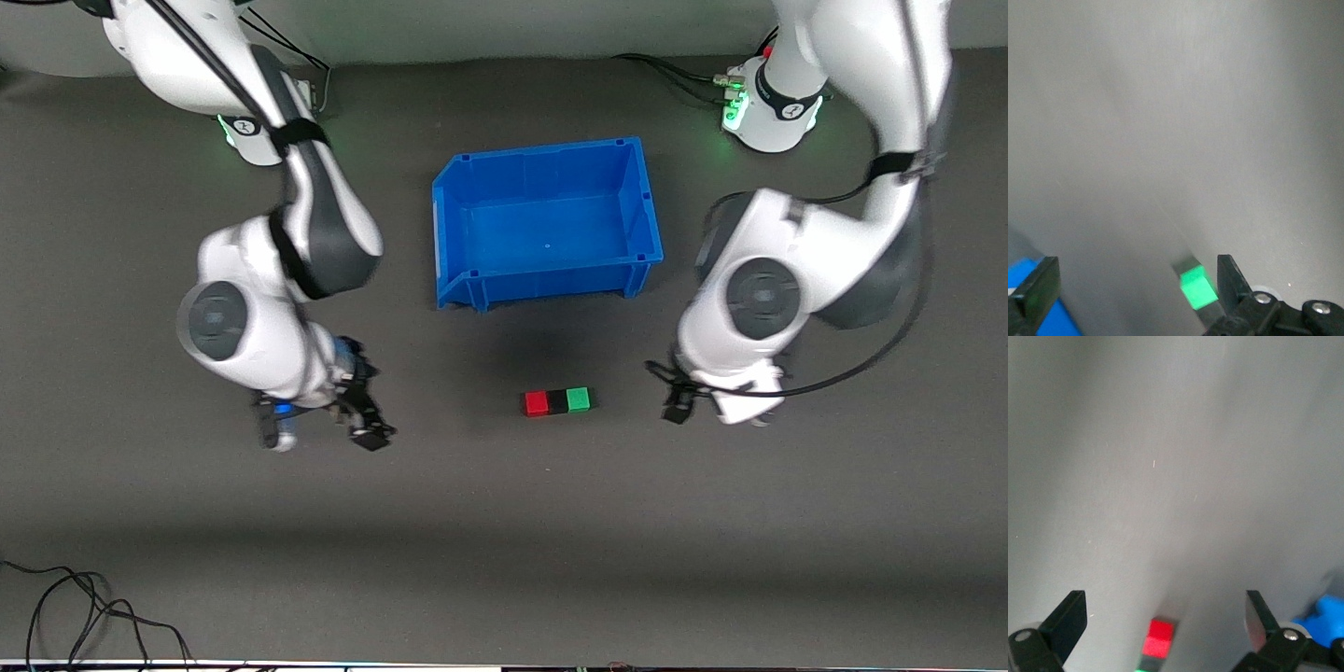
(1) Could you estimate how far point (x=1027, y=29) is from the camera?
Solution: 0.339 metres
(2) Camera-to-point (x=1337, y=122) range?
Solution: 0.345 metres
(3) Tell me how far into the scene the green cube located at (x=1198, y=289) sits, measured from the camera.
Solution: 0.339 metres
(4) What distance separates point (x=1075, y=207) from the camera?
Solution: 0.371 metres
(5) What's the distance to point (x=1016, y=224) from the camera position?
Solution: 0.377 metres
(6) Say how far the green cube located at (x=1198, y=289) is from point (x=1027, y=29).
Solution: 0.399 metres
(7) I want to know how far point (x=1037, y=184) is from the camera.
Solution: 0.368 metres
